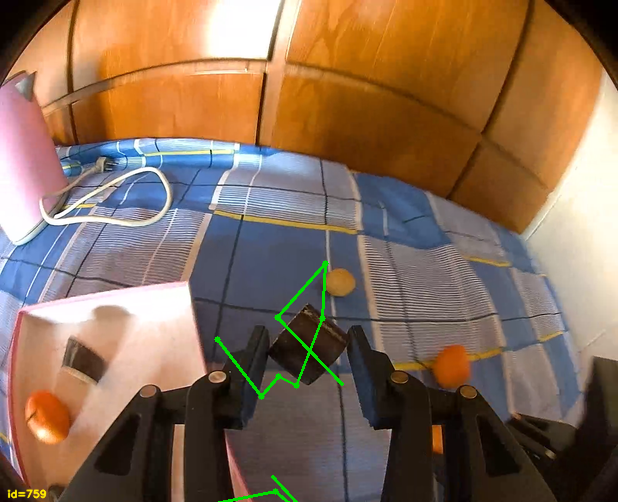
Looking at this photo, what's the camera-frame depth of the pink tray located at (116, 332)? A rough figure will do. approximately 14 cm
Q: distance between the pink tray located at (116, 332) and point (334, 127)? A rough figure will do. approximately 38 cm
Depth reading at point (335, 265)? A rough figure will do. approximately 24 cm
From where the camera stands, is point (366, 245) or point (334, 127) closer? point (366, 245)
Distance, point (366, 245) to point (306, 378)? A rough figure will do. approximately 19 cm
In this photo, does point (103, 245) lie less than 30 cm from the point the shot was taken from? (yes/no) yes
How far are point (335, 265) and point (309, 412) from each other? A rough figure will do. approximately 14 cm
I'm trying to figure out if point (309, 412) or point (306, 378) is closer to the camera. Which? point (306, 378)
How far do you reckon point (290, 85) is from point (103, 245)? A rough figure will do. approximately 32 cm
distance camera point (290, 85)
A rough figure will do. approximately 26 cm
